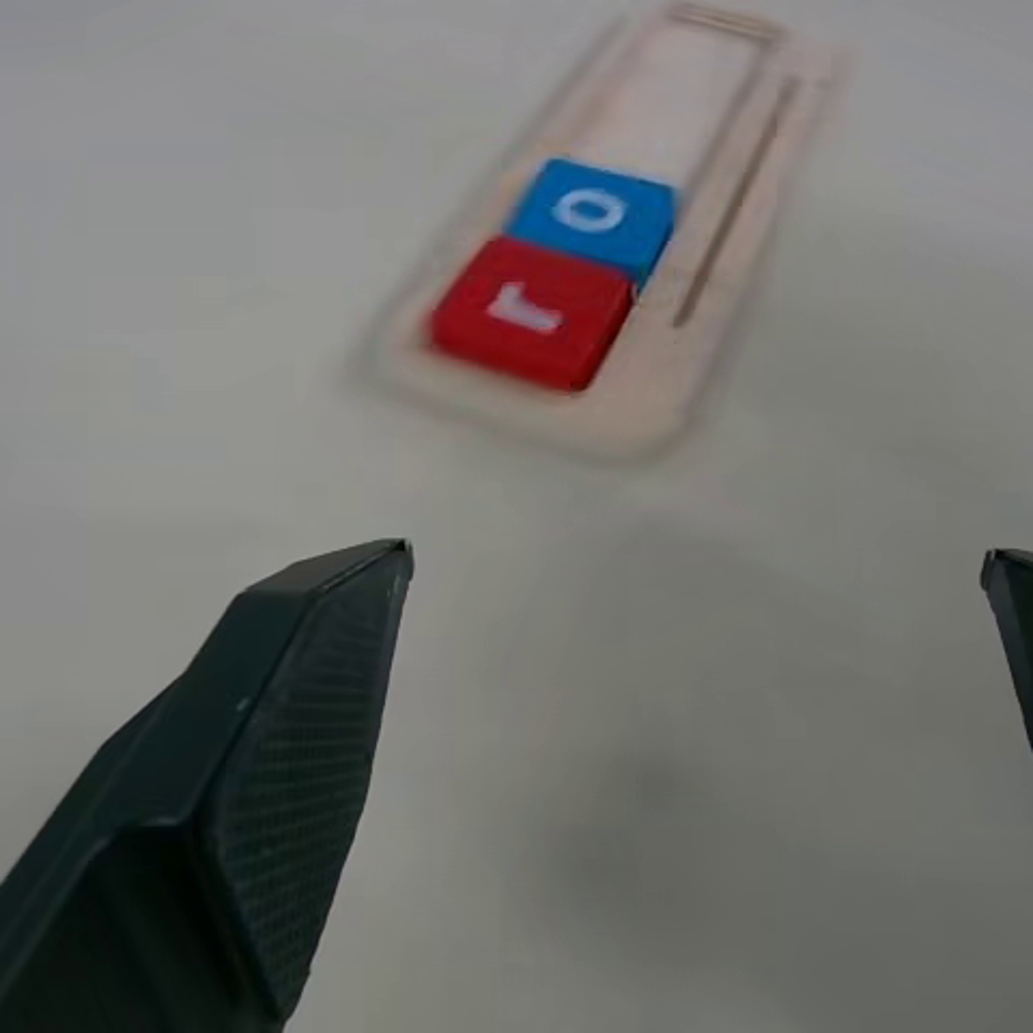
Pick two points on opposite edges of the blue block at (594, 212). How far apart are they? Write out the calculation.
Actual span ≈ 3.6 cm
Edge pixels: (529, 188), (666, 240)
Span in the image = sqrt((666 - 529)^2 + (240 - 188)^2) = 147 px
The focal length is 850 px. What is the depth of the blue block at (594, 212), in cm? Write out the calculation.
Distance = focal length * actual span / span in the image = 850 * 3.6 / 147 = 20.8 cm
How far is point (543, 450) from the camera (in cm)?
16.9
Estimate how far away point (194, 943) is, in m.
0.06
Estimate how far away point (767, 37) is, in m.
0.26
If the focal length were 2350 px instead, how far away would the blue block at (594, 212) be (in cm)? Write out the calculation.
Distance = focal length * actual span / span in the image = 2350 * 3.6 / 147 = 57.6 cm
